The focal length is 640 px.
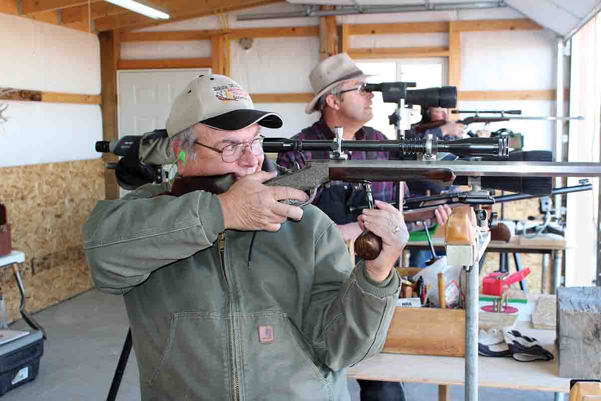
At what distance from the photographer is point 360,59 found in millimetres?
8539

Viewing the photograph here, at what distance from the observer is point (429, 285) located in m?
2.48

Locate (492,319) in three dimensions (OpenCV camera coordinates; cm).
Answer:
(74, 46, 246)

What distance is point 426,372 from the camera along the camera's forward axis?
2.14 meters

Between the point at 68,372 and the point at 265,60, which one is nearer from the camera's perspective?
the point at 68,372

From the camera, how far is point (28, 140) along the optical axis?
6.95 meters

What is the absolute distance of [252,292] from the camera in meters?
1.66

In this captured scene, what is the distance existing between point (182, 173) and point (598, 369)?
4.71 feet

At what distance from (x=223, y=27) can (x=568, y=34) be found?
4.45 metres

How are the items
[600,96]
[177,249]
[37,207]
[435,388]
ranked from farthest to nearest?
1. [37,207]
2. [600,96]
3. [435,388]
4. [177,249]

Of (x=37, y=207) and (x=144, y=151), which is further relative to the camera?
(x=37, y=207)

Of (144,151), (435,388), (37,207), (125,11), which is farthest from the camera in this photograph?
(125,11)

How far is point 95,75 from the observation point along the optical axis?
27.7 ft

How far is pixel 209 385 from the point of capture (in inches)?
64.0

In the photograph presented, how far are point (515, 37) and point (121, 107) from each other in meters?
5.43

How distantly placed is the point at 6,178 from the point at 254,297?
5104 mm

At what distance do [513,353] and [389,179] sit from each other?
108 centimetres

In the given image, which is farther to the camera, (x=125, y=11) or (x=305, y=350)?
(x=125, y=11)

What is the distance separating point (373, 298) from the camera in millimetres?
1479

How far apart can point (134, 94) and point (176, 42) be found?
945 millimetres

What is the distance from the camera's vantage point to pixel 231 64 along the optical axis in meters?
8.91

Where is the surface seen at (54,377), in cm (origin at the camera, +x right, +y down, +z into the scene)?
(-178, 128, 462)

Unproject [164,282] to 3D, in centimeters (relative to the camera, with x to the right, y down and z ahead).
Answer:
(-36, 22, 171)
